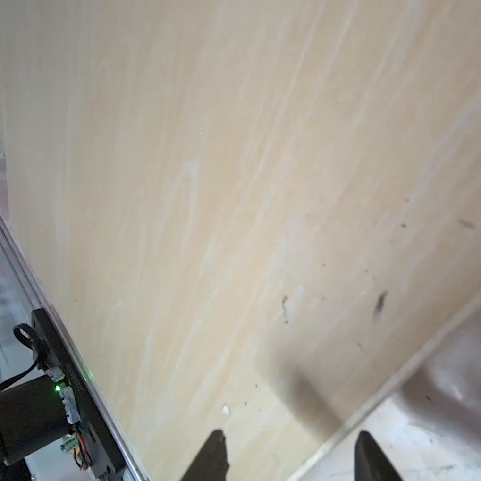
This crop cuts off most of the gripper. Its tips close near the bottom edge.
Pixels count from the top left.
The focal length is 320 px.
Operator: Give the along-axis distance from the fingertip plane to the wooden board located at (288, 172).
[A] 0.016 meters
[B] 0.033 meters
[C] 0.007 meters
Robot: [B]
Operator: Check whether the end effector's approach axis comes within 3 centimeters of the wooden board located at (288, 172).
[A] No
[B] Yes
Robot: [A]
